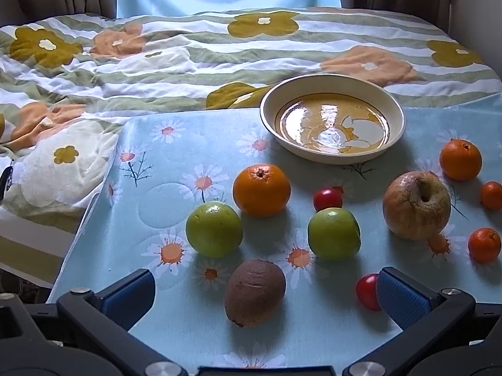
Input: Which way should the light blue daisy cloth at (x=174, y=161) slide to reach the farther side edge of the photo, left or right? Format: JSON
Output: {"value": "right"}
Input: Moving the light blue daisy cloth at (x=174, y=161) the least distance sideways to touch a side border, which border, left or right, would it touch? Format: JSON
Output: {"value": "left"}
